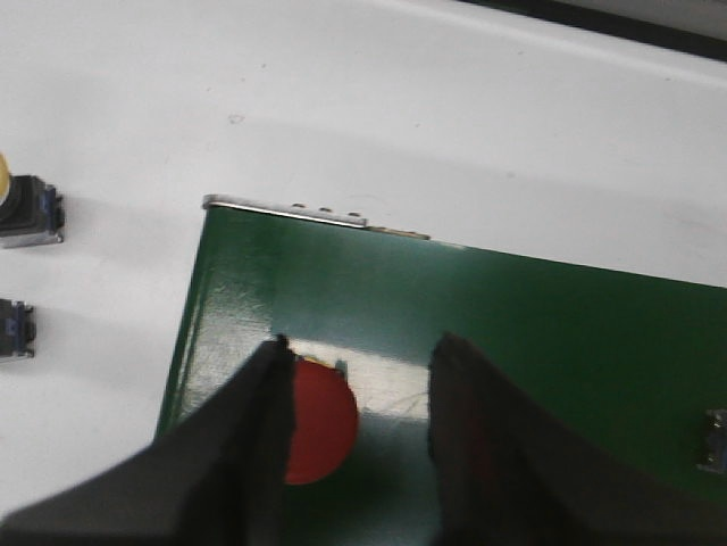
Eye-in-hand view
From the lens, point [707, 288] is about 28.3 centimeters away.
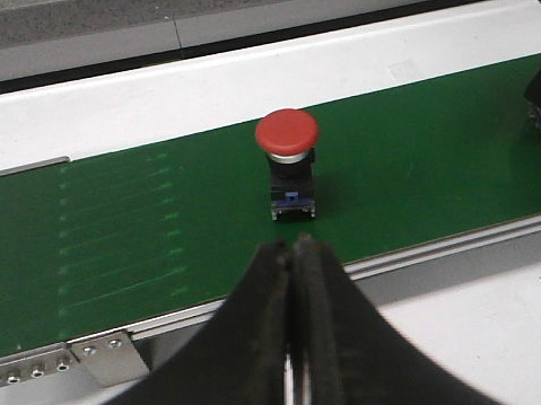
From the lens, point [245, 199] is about 39.6 centimeters away.
